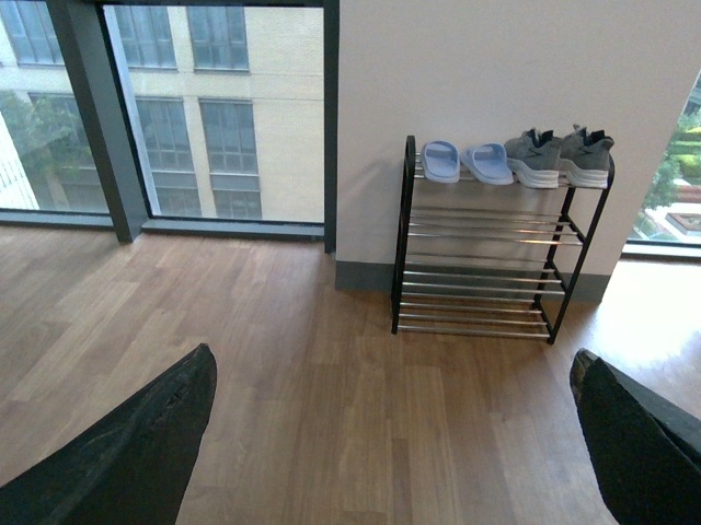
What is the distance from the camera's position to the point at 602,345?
1188 millimetres

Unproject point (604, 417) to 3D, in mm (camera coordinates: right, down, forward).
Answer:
(51, 30, 87)

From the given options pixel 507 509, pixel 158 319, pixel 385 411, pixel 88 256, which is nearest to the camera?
pixel 507 509

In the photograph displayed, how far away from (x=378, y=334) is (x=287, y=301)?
0.326m

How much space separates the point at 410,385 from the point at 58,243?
1.523 metres

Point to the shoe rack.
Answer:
(482, 232)

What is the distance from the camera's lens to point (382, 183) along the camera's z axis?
4.024ft

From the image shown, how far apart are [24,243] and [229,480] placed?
1459mm

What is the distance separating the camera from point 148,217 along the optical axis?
189.2 cm

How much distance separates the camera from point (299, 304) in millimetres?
1374

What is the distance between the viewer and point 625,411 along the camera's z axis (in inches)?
3.18

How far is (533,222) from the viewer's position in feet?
4.339

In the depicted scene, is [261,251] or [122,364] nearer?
[122,364]

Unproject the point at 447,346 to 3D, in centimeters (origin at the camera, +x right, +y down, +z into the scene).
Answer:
(26.5, 21.3, 119.2)

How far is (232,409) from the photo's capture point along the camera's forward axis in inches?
40.47

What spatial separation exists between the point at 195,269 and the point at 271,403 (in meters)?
0.711

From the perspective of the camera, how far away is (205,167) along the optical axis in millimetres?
1789

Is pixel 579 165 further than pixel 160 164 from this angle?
No
